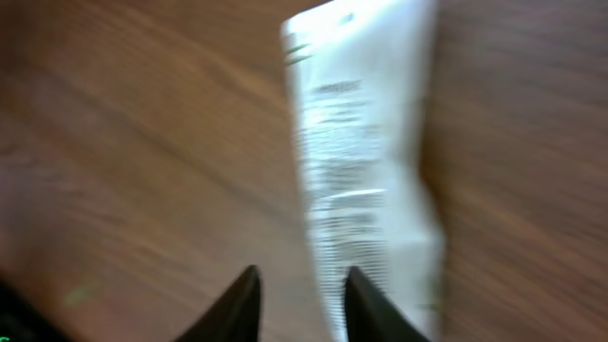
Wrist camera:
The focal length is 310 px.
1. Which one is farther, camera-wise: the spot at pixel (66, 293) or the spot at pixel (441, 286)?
the spot at pixel (66, 293)
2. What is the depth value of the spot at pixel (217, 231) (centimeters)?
approx. 22.8 centimeters
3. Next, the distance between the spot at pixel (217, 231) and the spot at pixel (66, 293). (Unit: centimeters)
approx. 23.7 centimeters
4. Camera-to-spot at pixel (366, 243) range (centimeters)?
approx. 17.1 centimeters
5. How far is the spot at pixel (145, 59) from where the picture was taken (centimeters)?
approx. 21.1 centimeters
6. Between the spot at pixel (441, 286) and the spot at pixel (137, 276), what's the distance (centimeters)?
approx. 25.3 centimeters
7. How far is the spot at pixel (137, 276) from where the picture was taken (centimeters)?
approx. 27.8 centimeters
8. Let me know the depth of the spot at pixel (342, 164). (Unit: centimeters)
approx. 16.4 centimeters
